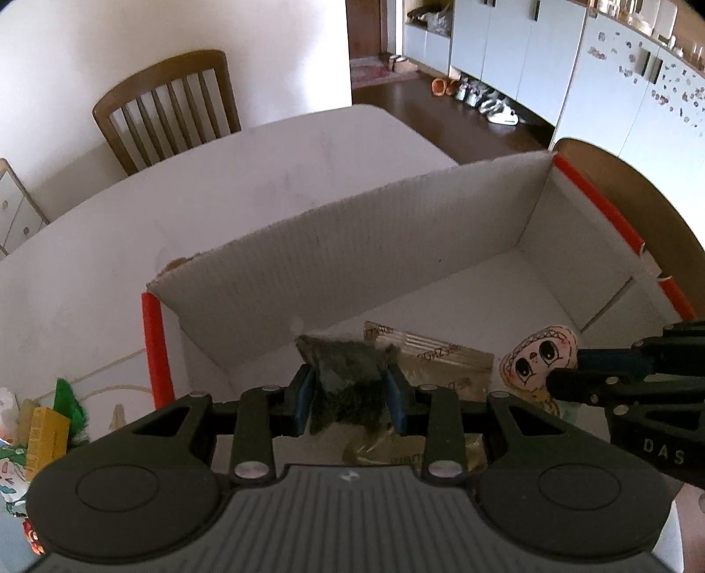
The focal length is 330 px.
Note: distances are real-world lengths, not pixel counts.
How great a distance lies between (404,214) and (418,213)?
1.0cm

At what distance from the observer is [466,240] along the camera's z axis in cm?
23.8

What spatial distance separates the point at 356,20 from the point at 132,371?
9.831ft

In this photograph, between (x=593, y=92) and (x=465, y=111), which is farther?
(x=465, y=111)

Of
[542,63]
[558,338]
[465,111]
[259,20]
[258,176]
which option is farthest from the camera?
[465,111]

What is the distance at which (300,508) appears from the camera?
4.9 centimetres

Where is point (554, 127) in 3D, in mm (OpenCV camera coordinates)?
(1273, -1035, 1568)

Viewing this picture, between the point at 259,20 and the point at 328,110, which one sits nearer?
the point at 328,110

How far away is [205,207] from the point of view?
13.19 inches

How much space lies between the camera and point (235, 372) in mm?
231

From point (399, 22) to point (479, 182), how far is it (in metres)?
2.934

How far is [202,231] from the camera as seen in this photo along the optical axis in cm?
31.5

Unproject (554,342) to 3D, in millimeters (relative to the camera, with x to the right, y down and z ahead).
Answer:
(119, 29, 165)

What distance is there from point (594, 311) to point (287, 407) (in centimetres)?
23.8

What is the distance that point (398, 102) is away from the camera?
6.441ft

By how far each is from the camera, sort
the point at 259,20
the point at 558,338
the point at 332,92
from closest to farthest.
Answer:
the point at 558,338 < the point at 259,20 < the point at 332,92

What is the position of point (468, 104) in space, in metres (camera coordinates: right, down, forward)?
(0.823, -1.311, 1.908)

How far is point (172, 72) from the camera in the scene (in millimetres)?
726

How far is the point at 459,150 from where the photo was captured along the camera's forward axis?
64.95 inches

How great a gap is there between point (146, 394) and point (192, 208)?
0.212 metres

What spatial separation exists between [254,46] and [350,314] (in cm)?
105.4

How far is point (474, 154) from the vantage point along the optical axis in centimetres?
163.2
